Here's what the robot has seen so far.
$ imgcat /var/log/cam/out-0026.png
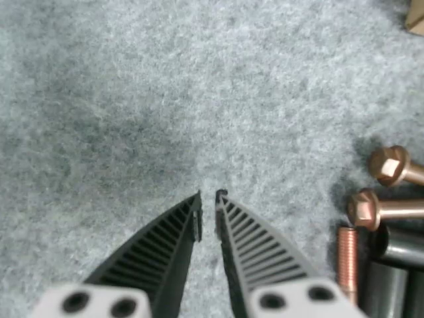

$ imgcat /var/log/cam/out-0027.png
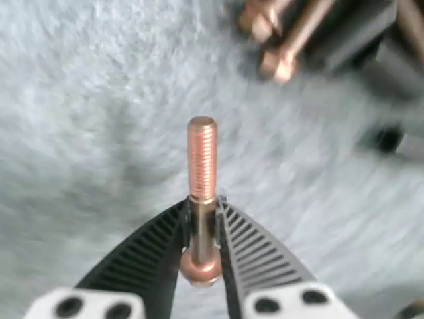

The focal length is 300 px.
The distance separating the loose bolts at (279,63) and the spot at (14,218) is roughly 16.7 cm.
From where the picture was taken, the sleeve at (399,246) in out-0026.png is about 13.5 cm away.
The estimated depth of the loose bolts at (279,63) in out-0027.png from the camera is 12.4 cm.
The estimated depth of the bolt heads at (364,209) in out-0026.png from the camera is 13.8 cm.
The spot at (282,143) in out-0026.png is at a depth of 15.2 cm.
